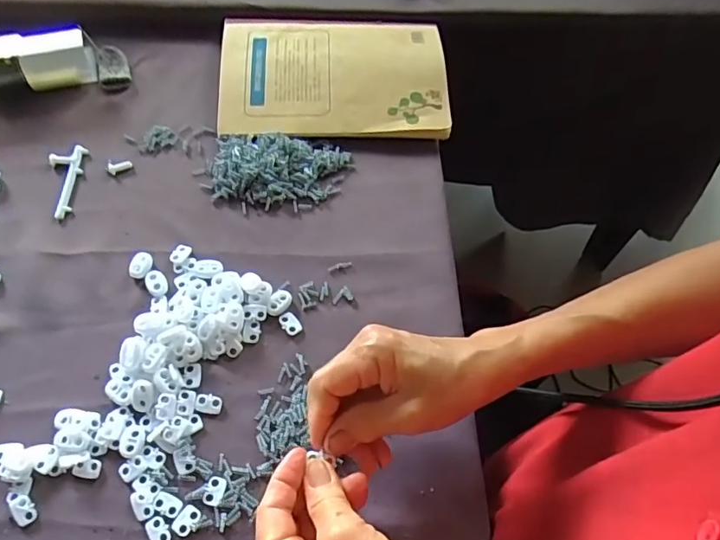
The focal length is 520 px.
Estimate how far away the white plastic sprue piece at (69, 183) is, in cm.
44.4
